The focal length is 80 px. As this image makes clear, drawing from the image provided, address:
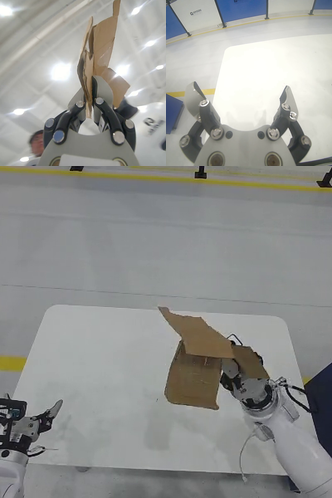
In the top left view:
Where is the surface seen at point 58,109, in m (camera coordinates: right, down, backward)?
(-1.149, 1.297, -4.169)

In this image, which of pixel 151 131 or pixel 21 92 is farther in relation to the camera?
pixel 21 92

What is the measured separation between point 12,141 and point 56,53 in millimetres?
4603

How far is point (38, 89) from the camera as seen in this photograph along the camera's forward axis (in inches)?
154.07

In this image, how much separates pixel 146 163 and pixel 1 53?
4.727 meters

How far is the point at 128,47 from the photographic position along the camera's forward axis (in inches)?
157.85

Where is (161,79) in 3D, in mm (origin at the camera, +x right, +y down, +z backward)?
(4604, -177, -4417)

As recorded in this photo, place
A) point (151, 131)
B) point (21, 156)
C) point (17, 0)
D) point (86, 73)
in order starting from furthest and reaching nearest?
point (21, 156) → point (17, 0) → point (151, 131) → point (86, 73)

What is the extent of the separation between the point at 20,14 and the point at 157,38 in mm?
6308

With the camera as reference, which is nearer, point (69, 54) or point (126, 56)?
point (69, 54)

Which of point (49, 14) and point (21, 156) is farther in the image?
point (21, 156)

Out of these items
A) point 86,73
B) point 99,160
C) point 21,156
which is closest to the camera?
point 99,160

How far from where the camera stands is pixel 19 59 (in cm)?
351.6

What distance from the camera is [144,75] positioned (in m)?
4.403

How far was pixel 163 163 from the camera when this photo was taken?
0.205 meters

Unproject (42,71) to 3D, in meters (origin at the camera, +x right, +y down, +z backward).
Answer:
(-1.776, -0.531, -3.769)

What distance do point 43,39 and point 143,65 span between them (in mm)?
5090

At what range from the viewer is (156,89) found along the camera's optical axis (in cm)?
461.4

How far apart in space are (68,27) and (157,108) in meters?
3.876

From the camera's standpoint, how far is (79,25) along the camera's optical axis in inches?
126.74

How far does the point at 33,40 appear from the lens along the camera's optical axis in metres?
3.377

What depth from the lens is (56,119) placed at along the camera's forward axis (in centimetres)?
7.9

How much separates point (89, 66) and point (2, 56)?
4.564 metres
